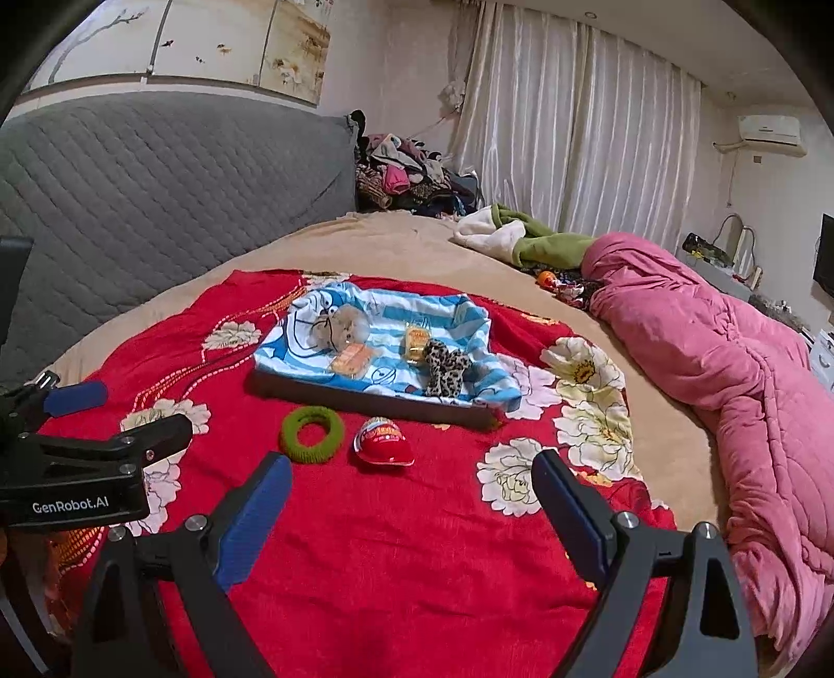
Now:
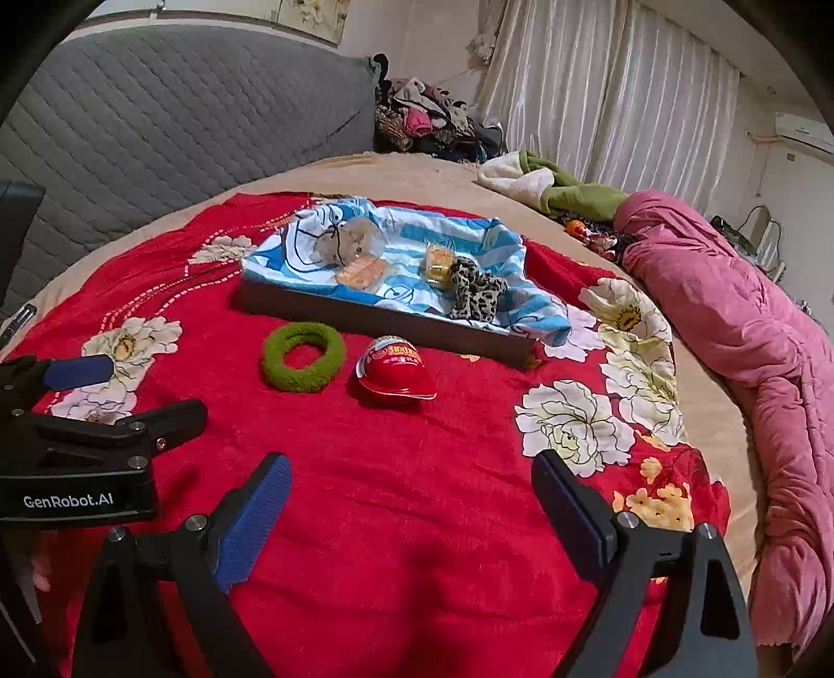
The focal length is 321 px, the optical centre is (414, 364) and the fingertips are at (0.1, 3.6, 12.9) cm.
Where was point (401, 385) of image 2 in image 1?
[388, 455]
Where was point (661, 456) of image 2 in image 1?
[603, 491]
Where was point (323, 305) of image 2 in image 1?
[323, 392]
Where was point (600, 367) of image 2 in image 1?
[554, 421]
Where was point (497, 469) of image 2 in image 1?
[461, 512]
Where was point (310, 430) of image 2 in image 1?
[321, 491]
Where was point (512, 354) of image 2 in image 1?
[475, 421]
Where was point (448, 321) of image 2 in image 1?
[422, 399]
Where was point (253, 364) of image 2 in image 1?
[273, 442]
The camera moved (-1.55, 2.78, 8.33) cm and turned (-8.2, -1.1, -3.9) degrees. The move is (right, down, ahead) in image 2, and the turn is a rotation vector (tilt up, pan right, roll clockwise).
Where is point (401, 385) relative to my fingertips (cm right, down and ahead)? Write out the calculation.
Match in image 1: (388, 455)
Lens distortion: too large to triangulate
Depth by eye ≈ 22.2 cm
Right of the camera = (x - centre x) × depth / focal length = (401 - 414) × 22.2 / 321 = -0.9 cm
Down from the camera = (y - centre y) × depth / focal length = (385 - 364) × 22.2 / 321 = 1.5 cm
Offset = (right, down, depth) - fingertips = (-0.9, 1.5, 22.2) - (0.1, 3.6, 12.9) = (-1.0, -2.1, 9.3) cm
If I closed now, would that point be between the fingertips? no
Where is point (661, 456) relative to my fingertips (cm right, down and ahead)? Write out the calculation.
Match in image 1: (603, 491)
Lens distortion: too large to triangulate
Depth by eye ≈ 19.6 cm
Right of the camera ≈ 20.1 cm
Down from the camera ≈ 7.4 cm
Offset = (right, down, depth) - fingertips = (20.1, 7.4, 19.6) - (0.1, 3.6, 12.9) = (20.0, 3.8, 6.7) cm
If I closed now, would that point be between the fingertips? no
